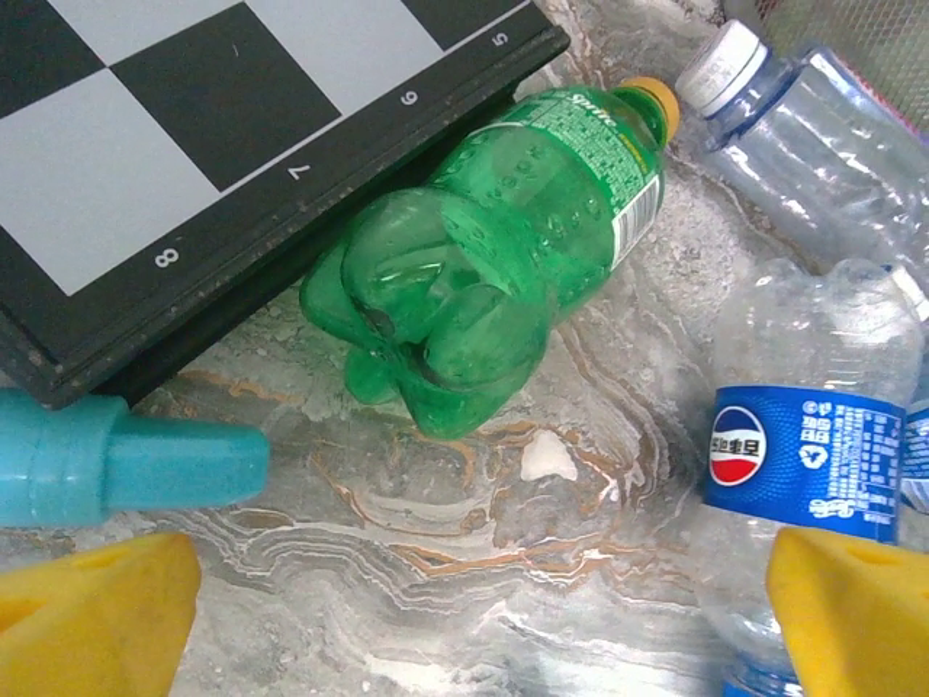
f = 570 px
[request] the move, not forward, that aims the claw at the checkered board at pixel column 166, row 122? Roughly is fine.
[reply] 8 cm left and 6 cm up should do it.
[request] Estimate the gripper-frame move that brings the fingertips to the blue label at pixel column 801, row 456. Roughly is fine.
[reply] The TCP reaches the blue label at pixel column 801, row 456 after a tool-frame translation of 10 cm right, 3 cm down and 7 cm forward.
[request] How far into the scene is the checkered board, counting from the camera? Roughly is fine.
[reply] 14 cm or so.
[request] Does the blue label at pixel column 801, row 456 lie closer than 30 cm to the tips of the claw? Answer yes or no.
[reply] Yes
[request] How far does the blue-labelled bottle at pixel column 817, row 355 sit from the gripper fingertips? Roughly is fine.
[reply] 14 cm, roughly.
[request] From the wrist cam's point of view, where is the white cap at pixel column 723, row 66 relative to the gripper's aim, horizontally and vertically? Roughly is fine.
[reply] You'd go 9 cm right and 8 cm up.
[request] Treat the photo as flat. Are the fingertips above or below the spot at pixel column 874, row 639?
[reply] In the photo, the fingertips are above the spot at pixel column 874, row 639.
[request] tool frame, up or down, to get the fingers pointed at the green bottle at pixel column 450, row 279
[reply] In the gripper frame, pointing straight at the green bottle at pixel column 450, row 279 requires the gripper to move up.
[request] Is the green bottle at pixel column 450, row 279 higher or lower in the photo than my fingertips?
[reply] The green bottle at pixel column 450, row 279 is higher in the photo.
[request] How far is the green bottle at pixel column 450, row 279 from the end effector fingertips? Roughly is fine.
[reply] It's 6 cm.
